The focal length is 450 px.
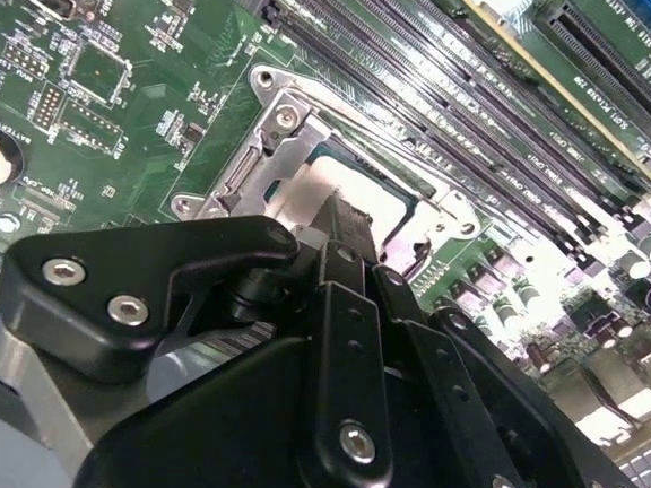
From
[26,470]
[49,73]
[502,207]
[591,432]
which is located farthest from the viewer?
[26,470]

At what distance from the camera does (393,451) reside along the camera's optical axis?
0.247 ft

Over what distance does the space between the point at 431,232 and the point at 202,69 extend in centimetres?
10.1

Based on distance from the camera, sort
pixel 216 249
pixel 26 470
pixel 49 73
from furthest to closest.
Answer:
pixel 26 470
pixel 49 73
pixel 216 249

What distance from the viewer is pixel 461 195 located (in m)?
0.17

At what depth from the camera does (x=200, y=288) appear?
0.319 ft

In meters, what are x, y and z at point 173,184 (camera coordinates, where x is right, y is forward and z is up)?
(-0.057, 0.165, 0.022)

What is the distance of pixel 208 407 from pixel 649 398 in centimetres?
20.1

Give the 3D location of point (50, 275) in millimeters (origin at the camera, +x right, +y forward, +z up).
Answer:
(-44, 69, -5)

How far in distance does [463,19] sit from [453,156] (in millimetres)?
44

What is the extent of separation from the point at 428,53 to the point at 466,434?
0.379 ft

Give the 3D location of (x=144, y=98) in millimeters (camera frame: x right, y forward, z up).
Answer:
(-62, 149, 49)

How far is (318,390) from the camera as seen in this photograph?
7.2cm

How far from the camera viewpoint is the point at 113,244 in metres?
0.08

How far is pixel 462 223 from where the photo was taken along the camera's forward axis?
177 millimetres

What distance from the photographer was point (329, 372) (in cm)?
7.6

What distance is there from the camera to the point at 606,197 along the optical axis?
0.17m

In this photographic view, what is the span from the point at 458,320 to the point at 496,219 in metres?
0.07

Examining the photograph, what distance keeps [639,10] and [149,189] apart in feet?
0.57

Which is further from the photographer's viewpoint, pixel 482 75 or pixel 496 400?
pixel 482 75

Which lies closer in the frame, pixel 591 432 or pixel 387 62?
pixel 387 62

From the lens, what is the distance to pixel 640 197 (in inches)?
6.27

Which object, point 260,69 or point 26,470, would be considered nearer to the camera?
point 260,69
